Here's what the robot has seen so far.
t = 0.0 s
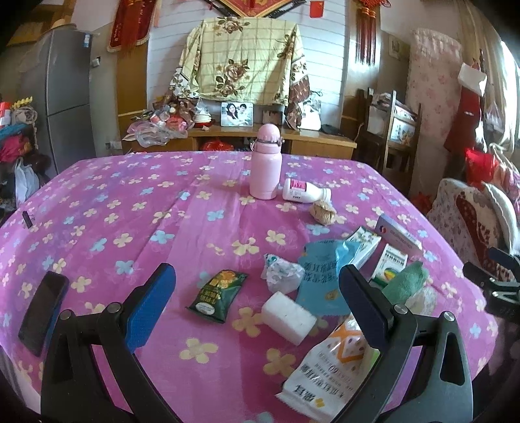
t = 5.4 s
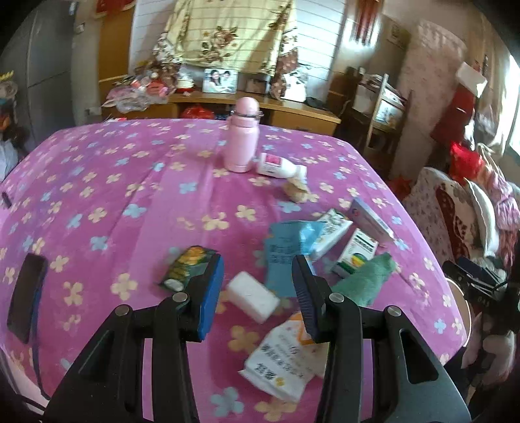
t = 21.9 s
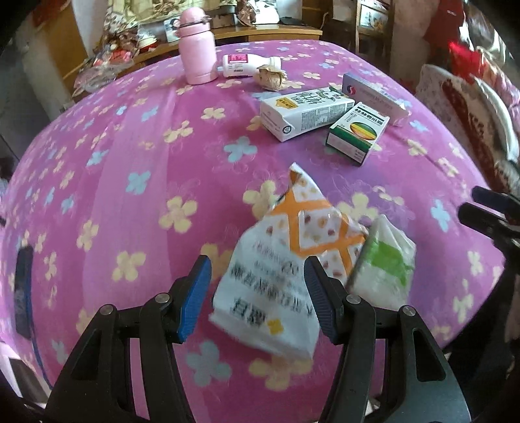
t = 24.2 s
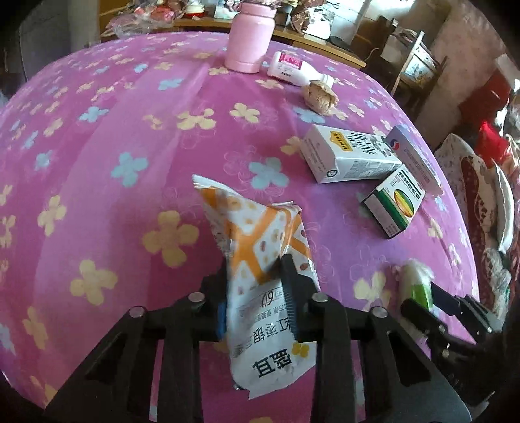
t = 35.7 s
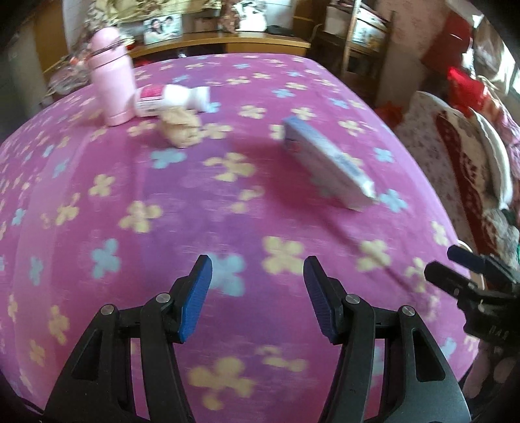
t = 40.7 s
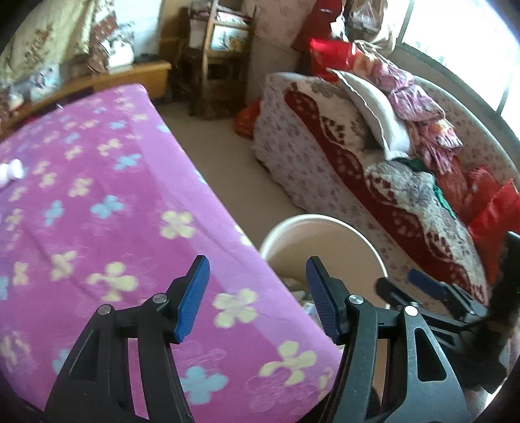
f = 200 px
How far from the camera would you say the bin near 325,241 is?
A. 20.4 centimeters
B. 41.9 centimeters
B
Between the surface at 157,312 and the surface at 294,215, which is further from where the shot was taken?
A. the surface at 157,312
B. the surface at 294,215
B
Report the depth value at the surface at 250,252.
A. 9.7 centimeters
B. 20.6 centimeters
B
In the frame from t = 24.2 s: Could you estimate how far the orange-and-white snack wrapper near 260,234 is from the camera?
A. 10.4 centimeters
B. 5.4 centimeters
A
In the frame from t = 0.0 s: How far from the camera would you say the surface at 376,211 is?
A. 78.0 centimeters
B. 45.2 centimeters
B
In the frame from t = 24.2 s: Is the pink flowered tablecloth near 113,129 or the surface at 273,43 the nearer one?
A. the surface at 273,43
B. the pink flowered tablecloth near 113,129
B
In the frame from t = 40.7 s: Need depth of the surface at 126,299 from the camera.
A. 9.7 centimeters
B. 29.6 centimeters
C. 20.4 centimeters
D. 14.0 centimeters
D
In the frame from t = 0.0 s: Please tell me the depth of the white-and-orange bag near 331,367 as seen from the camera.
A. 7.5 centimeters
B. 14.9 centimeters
B
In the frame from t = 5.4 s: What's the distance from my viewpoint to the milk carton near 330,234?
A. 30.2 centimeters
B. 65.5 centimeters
A
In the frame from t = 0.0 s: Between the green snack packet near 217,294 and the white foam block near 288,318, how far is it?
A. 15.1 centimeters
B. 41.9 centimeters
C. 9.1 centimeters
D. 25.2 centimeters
C
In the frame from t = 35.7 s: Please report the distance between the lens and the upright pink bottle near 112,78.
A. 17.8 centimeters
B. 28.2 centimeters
A
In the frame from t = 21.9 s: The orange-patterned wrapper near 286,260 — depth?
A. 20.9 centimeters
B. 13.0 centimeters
B
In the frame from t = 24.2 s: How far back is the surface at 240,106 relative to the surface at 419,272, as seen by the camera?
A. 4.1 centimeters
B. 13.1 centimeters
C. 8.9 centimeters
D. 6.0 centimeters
C
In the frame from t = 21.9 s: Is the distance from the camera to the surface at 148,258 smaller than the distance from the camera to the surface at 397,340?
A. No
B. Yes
A
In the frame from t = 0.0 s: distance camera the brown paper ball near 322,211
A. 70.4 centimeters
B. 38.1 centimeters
B
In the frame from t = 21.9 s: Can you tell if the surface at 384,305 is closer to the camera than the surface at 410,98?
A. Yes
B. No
A
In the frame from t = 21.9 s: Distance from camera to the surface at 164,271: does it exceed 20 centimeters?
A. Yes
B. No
B
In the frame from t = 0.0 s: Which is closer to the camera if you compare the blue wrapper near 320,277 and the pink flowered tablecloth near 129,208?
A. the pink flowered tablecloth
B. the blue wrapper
B
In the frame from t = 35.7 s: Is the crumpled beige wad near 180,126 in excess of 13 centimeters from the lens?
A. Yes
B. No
A
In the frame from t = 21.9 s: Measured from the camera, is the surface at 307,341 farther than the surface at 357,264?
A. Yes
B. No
B
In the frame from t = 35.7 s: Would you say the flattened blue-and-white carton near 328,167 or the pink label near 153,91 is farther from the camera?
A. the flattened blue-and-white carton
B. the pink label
B
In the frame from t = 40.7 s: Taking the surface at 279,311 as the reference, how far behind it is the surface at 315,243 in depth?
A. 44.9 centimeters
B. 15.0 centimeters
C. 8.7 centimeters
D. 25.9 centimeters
D
